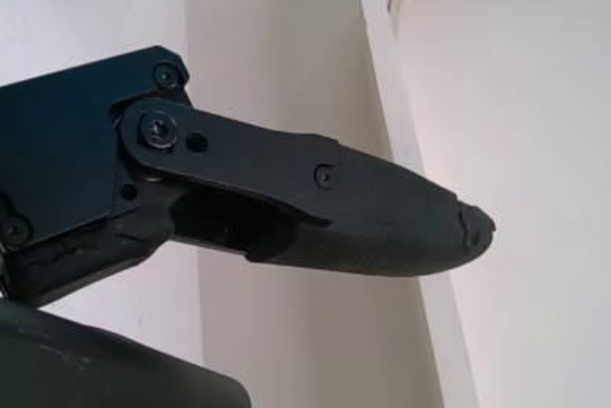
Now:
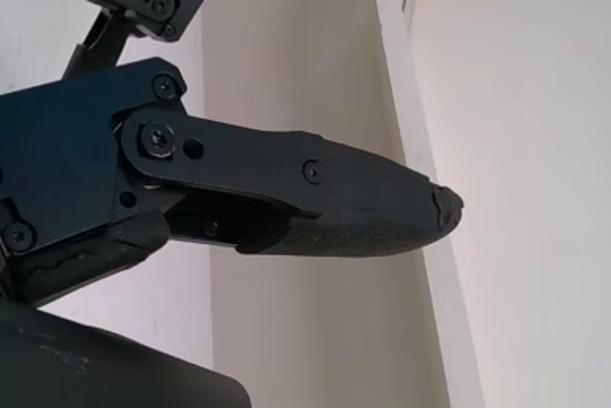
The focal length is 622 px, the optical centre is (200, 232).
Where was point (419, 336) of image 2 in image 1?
[410, 331]
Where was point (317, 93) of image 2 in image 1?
[304, 92]
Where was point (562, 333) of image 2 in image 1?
[554, 324]
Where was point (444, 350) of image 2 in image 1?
[434, 343]
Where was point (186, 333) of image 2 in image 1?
[175, 332]
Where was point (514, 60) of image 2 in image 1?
[499, 54]
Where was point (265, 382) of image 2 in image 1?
[256, 381]
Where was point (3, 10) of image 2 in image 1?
out of view
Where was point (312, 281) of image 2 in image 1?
[302, 278]
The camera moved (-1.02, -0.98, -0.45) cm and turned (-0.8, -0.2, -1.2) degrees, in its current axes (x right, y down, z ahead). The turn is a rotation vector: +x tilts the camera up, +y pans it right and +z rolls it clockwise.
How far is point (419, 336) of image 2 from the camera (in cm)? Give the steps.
Match in image 1: (410, 331)
Lens distortion: small
Corrected for the turn = (410, 331) rotated by (0.8, 0.2, 1.2) degrees = (410, 327)
Parallax in x = 410 - 419 = -9 px, too small to triangulate
Depth by eye: about 61.6 cm
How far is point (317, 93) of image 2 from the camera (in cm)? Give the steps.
Match in image 1: (304, 92)
Lens distortion: small
Corrected for the turn = (304, 92) rotated by (0.8, 0.2, 1.2) degrees = (310, 85)
Parallax in y = 85 - 93 = -8 px, too small to triangulate
Depth by eye: about 83.9 cm
